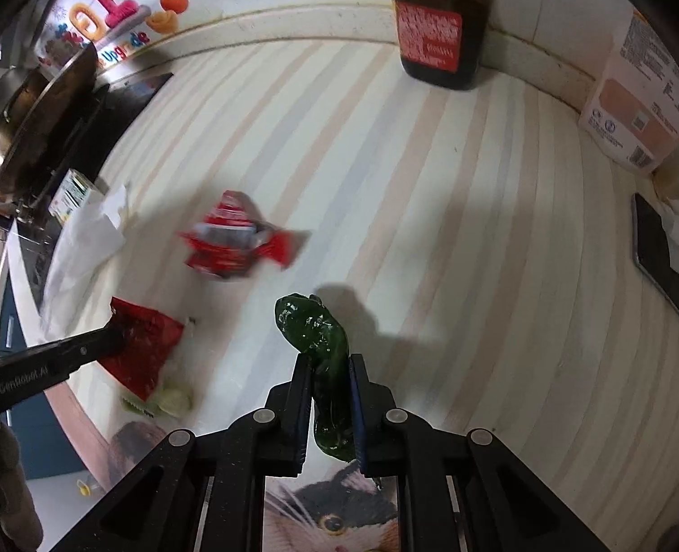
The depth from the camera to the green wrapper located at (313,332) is 11.1 centimeters.
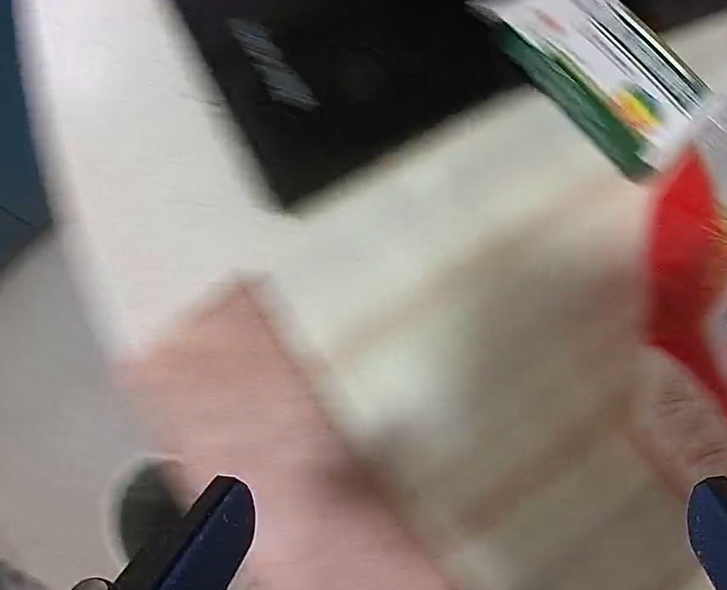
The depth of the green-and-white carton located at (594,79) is 23.9 centimeters.
